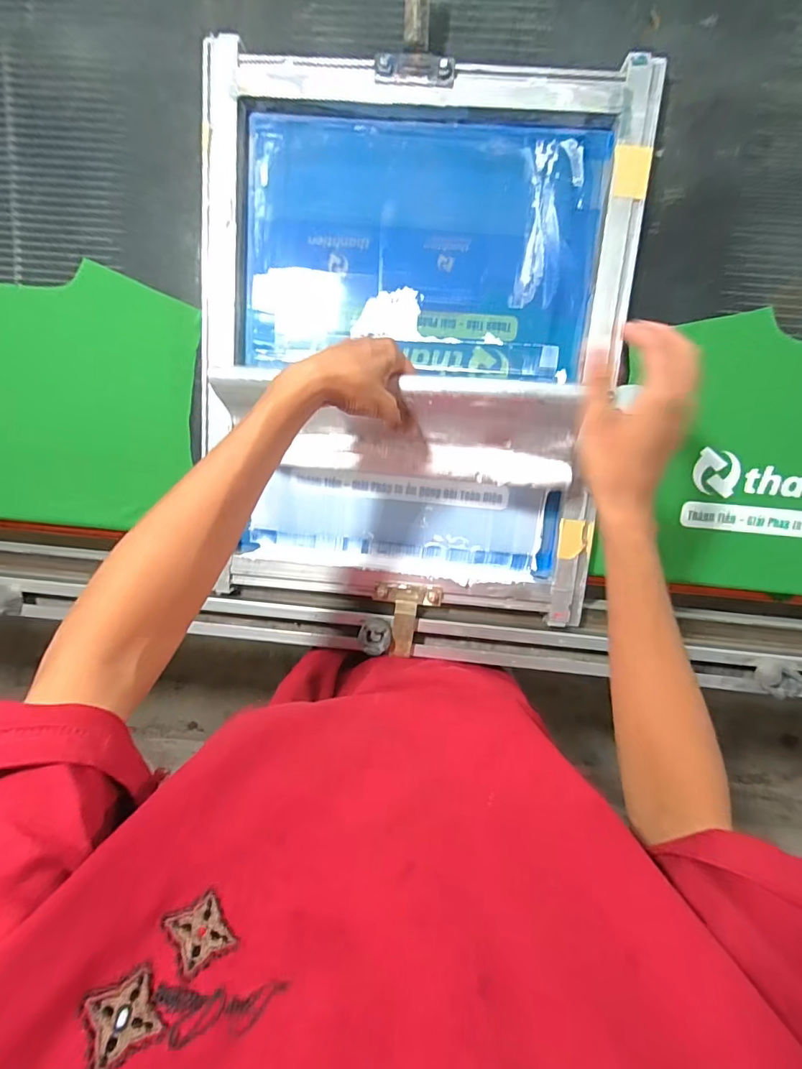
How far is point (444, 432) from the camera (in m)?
0.461
